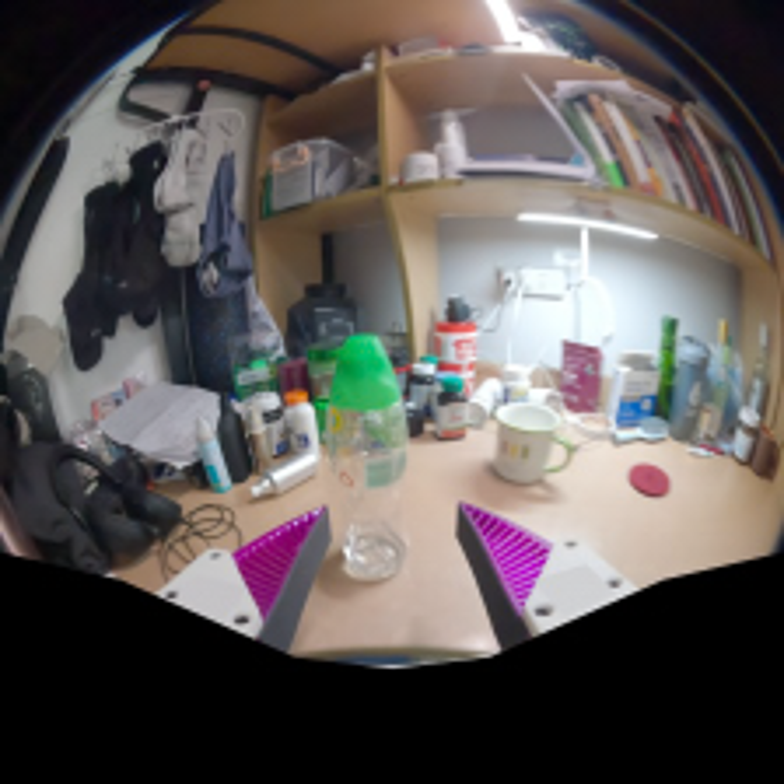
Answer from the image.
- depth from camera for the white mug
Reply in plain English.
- Looks like 0.375 metres.
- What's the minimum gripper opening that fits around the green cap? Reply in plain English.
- 0.041 metres
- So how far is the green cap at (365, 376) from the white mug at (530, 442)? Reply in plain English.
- About 0.269 metres, straight-line.
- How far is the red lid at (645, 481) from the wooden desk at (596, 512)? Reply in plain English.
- 0.136 metres or so.
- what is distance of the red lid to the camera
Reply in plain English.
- Estimated at 0.340 metres.
